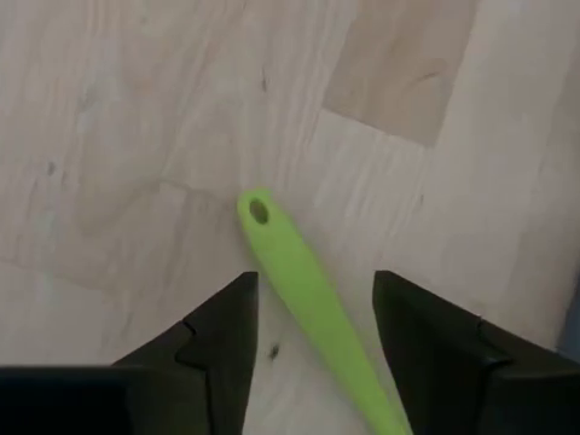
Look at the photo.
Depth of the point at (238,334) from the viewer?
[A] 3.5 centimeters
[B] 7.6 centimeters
B
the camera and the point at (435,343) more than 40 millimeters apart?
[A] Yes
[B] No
A
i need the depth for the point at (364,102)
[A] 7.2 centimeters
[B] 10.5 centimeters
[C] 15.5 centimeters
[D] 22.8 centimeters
C
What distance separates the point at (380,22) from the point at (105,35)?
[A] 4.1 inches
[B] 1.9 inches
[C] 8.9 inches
A
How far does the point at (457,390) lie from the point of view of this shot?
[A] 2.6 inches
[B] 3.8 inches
A
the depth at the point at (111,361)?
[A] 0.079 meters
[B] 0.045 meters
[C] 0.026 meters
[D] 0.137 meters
D
